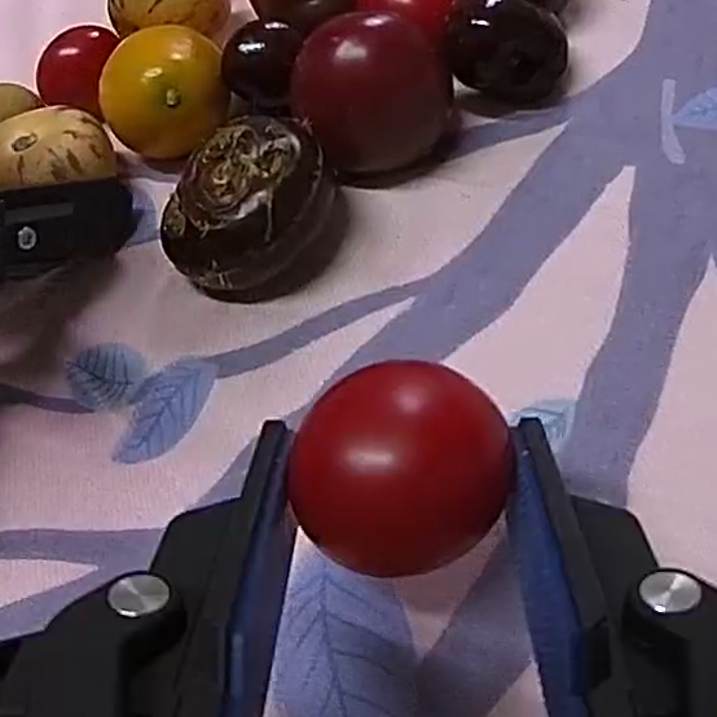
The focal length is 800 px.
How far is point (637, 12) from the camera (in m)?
0.217
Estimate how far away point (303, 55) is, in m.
0.190
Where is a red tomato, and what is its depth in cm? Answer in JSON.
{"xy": [399, 469], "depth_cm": 10.1}
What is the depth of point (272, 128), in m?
0.179
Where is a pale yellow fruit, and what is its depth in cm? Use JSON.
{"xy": [39, 148], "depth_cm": 19.3}
